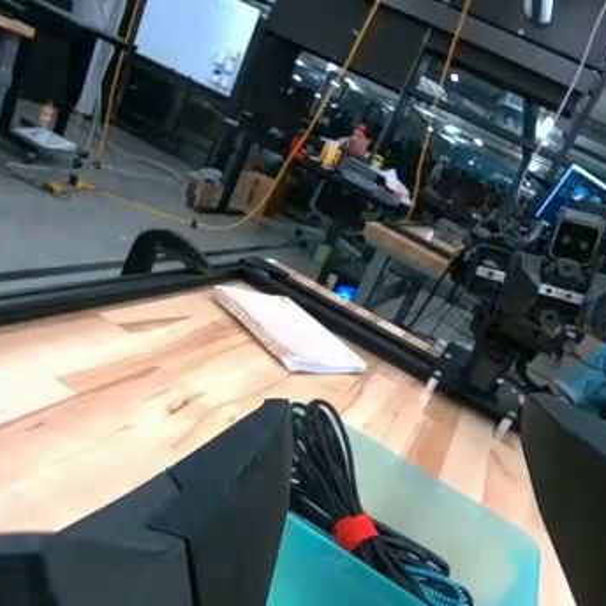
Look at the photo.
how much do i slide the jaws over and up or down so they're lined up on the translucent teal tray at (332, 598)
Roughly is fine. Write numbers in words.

one inch to the left; seven inches down

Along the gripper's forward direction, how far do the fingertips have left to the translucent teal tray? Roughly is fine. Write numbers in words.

five inches

